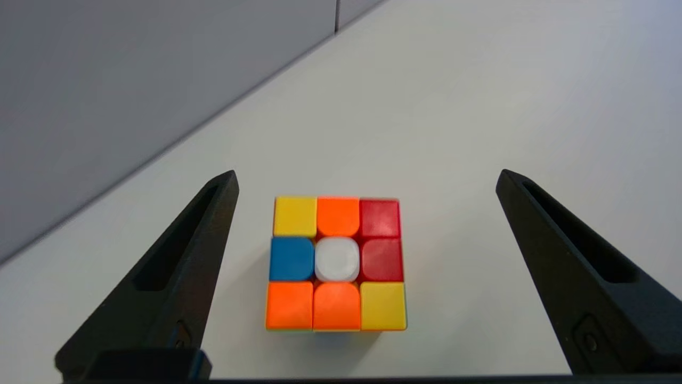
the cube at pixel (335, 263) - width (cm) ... 5.7
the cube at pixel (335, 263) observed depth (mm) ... 147
